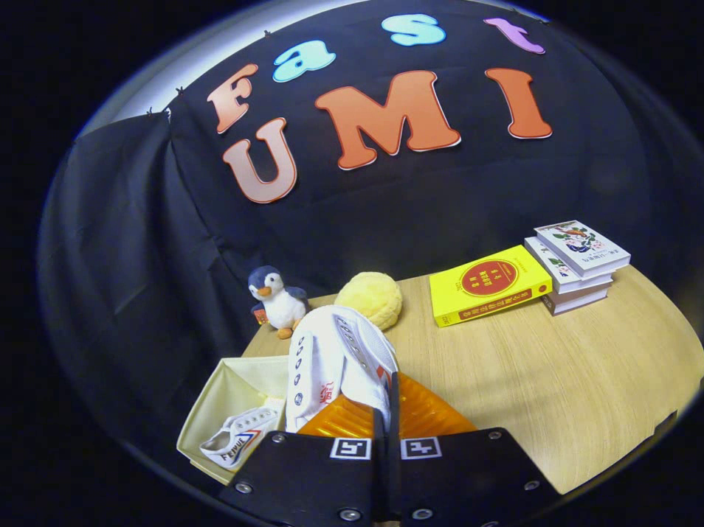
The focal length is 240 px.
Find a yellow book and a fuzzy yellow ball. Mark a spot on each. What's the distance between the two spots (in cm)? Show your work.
Yellow book: pixel (488, 293), depth ≈ 46.5 cm
Fuzzy yellow ball: pixel (372, 298), depth ≈ 50.7 cm
Difference across the image ≈ 23.8 cm
Depth difference = 50.7 - 46.5 = 4.2 cm
Total distance = sqrt(difference across the image^2 + depth difference^2) = sqrt(23.8^2 + 4.2^2) = 24.2 cm
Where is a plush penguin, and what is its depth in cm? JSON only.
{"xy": [277, 298], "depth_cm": 60.1}
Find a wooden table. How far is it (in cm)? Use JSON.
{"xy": [570, 384], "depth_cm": 26.5}
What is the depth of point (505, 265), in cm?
51.9
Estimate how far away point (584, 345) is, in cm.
31.2
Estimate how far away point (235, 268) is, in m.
0.899
